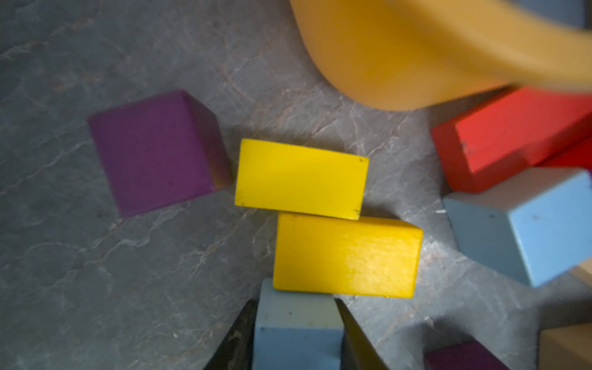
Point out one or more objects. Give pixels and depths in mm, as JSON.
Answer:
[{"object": "yellow brick", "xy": [347, 254], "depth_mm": 83}, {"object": "pale blue building block", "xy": [296, 323], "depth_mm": 70}]

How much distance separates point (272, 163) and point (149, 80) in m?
0.06

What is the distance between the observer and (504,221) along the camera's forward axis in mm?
71

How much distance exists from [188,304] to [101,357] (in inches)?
1.81

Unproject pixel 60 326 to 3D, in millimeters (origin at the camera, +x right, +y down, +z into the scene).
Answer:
(-104, 59, 92)

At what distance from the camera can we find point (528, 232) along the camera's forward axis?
7.0 cm

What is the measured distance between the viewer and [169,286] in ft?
0.31

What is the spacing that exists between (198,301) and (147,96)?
8.6 centimetres

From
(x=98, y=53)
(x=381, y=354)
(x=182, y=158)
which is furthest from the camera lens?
(x=381, y=354)

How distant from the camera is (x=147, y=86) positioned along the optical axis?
0.279ft

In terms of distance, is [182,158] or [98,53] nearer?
[182,158]

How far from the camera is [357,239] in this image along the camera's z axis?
0.08m

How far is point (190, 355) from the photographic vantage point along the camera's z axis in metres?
0.10

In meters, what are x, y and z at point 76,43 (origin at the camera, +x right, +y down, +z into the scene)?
(-0.086, -0.053, 0.082)

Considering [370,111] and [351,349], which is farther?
[370,111]

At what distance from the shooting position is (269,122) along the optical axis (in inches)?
3.52

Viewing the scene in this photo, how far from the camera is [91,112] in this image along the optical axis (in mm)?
84

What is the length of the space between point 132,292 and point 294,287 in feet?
0.24
